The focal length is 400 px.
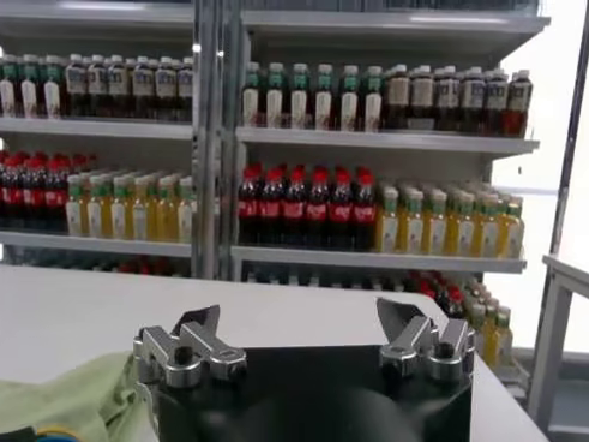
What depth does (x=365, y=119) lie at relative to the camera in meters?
1.173

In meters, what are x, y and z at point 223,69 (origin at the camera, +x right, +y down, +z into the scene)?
(-0.194, -0.415, 1.090)

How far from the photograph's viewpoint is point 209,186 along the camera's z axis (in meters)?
1.098

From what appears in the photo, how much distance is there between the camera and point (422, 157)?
144.6 centimetres

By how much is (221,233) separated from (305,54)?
26.88 inches

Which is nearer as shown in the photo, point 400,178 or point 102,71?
point 102,71

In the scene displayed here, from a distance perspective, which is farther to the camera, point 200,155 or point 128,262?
point 128,262

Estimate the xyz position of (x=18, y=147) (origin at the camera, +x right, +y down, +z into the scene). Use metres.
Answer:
(-1.068, -0.285, 1.522)

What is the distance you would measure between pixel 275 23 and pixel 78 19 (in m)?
0.606

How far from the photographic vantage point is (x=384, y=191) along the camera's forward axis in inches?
47.15

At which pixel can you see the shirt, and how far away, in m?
(23,402), 0.359 m

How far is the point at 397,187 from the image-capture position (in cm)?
129.6

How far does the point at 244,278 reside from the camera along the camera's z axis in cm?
135.1

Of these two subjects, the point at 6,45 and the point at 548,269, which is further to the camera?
the point at 6,45

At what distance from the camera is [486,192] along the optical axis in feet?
3.931

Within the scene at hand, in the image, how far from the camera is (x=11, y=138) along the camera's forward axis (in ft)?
4.957

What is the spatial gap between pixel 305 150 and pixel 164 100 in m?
0.502

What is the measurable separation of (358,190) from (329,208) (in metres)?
0.100
